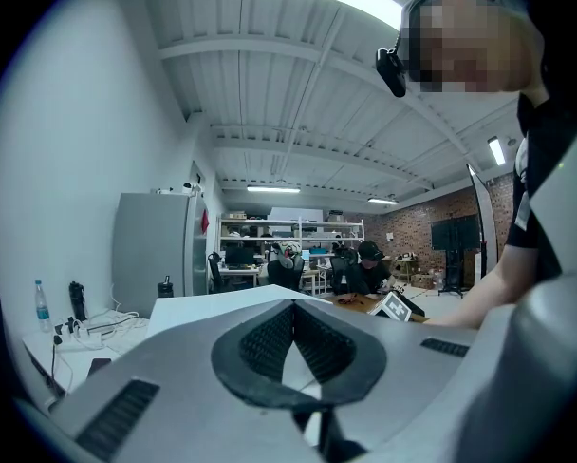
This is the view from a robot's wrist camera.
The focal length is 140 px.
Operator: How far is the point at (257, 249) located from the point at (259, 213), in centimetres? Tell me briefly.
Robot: The distance separating the point at (257, 249) and the point at (259, 213) is roughly 146.8 centimetres.
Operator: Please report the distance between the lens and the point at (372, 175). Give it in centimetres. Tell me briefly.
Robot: From where the picture was taken, the point at (372, 175) is about 305.7 centimetres away.
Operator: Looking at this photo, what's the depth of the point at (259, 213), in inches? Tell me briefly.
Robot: Relative to the camera, the point at (259, 213) sits at a depth of 184.7 inches.
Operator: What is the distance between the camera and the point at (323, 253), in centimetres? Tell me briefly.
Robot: The camera sees the point at (323, 253) at a depth of 367.4 centimetres.
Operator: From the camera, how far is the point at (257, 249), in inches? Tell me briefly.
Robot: From the viewpoint of this photo, the point at (257, 249) is 145.8 inches away.
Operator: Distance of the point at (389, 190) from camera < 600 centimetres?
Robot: Yes
